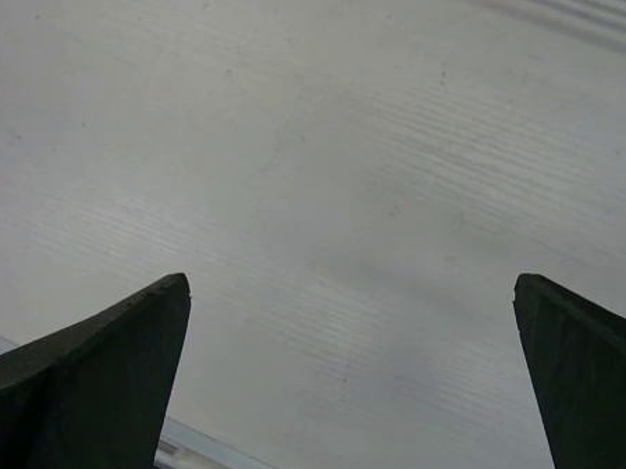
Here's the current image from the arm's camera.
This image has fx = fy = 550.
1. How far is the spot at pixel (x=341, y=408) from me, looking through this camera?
30.8 cm
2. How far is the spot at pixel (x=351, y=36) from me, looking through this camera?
29.9 cm
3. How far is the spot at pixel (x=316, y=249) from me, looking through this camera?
30.7 cm
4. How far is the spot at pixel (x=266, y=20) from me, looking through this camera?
30.8 cm
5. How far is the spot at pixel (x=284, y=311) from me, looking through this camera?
31.2 cm
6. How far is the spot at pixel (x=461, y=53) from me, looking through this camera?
28.7 cm
